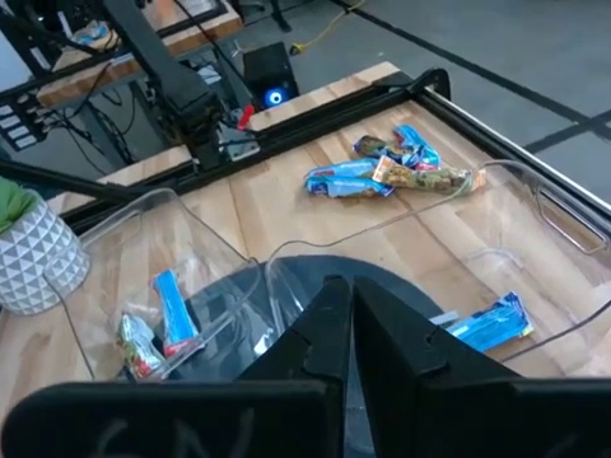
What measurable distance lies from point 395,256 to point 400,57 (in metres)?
2.80

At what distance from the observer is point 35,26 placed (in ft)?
4.85

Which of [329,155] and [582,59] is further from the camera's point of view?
[582,59]

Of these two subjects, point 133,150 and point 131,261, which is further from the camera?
point 133,150

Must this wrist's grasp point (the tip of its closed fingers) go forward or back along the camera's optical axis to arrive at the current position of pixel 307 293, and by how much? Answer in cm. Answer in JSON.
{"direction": "forward", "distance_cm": 35.8}

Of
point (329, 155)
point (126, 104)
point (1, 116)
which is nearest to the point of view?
point (329, 155)

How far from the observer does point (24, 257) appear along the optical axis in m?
0.53

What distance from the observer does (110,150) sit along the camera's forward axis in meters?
1.70

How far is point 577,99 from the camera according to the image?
197.4cm

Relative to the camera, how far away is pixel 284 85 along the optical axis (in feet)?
6.67

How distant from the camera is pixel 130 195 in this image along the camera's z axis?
67.3 centimetres

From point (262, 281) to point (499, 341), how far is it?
0.678ft

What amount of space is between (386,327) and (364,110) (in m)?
0.68

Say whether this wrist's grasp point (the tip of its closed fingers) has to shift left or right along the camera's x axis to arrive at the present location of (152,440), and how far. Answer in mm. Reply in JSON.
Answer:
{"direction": "left", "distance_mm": 27}

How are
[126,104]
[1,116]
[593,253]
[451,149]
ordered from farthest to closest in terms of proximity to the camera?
1. [126,104]
2. [1,116]
3. [451,149]
4. [593,253]

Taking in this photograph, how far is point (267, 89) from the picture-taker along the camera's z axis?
2016mm

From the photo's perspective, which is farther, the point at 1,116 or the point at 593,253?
the point at 1,116

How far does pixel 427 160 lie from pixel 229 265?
294 millimetres

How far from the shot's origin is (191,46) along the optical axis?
4.981 feet

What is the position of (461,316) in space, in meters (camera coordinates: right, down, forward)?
(0.150, 0.084, 0.393)

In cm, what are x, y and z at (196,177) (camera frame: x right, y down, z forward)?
(-18.0, -8.6, 69.4)

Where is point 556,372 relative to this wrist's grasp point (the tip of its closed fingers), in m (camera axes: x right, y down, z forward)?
(0.193, 0.100, 0.223)

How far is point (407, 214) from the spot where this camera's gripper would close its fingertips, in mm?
423

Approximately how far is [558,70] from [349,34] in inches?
72.34

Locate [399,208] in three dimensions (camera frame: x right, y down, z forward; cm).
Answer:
(12.0, -2.7, 52.9)

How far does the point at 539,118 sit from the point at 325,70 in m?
1.64

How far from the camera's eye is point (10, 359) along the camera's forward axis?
53.1 cm
